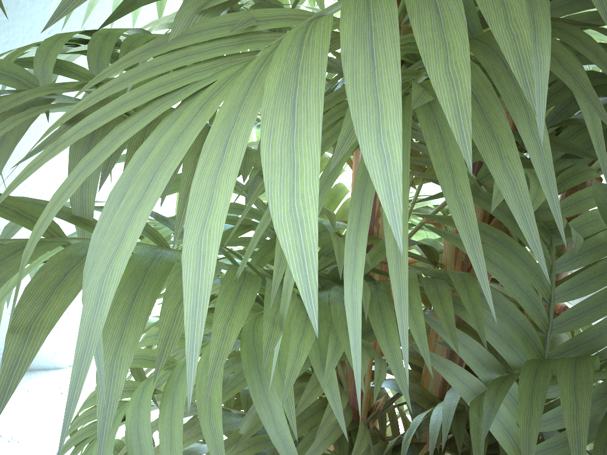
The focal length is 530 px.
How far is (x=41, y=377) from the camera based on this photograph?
201 centimetres

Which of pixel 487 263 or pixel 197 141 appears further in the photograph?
pixel 487 263

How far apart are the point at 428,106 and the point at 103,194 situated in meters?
1.42

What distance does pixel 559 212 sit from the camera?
0.63 ft

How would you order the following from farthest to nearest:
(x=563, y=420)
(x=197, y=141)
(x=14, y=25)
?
(x=14, y=25) → (x=563, y=420) → (x=197, y=141)

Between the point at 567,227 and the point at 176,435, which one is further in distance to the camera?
the point at 567,227

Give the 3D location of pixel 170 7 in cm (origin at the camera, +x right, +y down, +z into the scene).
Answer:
(-29, -48, 114)

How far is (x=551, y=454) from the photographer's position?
1.02ft

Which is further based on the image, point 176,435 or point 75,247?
point 176,435

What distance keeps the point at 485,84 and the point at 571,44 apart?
1.9 inches

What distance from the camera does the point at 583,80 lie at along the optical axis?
0.20 metres

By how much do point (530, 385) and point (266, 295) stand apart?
0.13 meters

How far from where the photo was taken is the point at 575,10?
0.36 meters

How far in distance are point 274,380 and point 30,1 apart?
1.09m

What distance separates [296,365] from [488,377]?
0.13 m

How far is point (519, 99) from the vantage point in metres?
0.20

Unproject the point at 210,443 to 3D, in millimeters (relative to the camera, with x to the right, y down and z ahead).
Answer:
(-39, 90, 219)

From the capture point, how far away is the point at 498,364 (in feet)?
0.99

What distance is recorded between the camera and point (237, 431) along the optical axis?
18.2 inches

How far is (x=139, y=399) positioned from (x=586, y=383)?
7.8 inches

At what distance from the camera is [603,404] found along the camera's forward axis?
31 cm

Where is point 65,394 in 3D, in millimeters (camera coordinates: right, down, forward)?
(-867, 610, 1915)

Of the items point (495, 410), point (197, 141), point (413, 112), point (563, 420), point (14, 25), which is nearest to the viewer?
point (197, 141)
